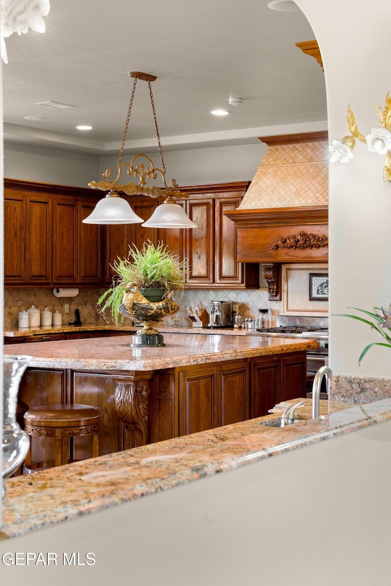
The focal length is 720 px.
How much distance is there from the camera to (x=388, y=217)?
2.66 meters

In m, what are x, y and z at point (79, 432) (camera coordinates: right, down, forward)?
(-0.58, 0.69, 3.56)

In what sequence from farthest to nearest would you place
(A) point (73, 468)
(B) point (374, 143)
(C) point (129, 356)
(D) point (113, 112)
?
(D) point (113, 112) → (C) point (129, 356) → (B) point (374, 143) → (A) point (73, 468)

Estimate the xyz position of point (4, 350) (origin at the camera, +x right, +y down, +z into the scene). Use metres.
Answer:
(-1.12, 0.34, 4.21)

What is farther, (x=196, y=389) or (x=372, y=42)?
(x=196, y=389)

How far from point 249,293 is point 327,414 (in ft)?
15.5

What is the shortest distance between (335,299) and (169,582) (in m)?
1.62

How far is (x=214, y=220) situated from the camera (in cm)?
721

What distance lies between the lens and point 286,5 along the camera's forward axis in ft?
12.1

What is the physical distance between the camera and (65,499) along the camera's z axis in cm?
120

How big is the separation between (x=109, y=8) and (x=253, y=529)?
3.13 metres

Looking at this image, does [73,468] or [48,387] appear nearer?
[73,468]

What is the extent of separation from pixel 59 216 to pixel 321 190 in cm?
267

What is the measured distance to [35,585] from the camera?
112 cm

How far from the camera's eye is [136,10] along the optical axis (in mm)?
3873

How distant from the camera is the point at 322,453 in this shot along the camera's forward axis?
1830 mm

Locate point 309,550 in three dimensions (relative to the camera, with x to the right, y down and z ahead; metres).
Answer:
(0.28, 0.63, 1.76)

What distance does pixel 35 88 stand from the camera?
17.8ft

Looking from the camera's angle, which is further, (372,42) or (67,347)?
(67,347)

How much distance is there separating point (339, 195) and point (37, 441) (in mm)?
2390

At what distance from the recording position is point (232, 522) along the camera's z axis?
4.89 feet

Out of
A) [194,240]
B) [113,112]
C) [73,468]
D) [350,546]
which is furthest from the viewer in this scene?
[194,240]

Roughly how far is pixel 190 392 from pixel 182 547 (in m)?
2.61
